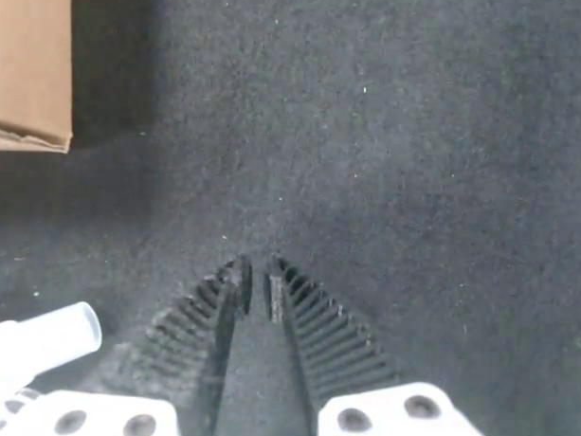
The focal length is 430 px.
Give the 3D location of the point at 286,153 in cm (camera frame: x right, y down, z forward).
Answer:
(-0.1, -2.4, 15.7)

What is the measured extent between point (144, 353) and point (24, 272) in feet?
0.29

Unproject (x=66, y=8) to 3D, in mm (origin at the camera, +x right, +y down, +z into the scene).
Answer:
(-77, -72, 145)

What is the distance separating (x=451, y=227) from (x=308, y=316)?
8.5 cm

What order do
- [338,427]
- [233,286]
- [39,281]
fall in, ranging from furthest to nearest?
1. [39,281]
2. [233,286]
3. [338,427]

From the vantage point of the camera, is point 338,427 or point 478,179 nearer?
point 338,427

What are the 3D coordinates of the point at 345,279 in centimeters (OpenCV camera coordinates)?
(2.1, 2.3, 16.3)

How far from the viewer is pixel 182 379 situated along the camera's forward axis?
3.32 inches

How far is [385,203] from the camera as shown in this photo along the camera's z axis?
0.16m

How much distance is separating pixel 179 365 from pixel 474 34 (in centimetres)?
15.0

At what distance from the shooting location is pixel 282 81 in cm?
15.4

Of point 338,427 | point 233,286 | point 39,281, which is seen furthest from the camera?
point 39,281

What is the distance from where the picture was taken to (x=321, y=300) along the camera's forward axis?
0.357 feet

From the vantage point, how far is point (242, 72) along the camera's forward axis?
153mm

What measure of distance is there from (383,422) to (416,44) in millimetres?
131

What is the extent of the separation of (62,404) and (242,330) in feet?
0.28

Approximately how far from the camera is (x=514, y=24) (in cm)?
15.9

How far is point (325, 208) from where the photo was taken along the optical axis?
0.16 m

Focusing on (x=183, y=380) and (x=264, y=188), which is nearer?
(x=183, y=380)

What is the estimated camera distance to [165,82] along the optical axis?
0.15 m

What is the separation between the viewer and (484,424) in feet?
0.57

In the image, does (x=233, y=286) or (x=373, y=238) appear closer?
(x=233, y=286)

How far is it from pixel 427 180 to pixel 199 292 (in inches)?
3.79
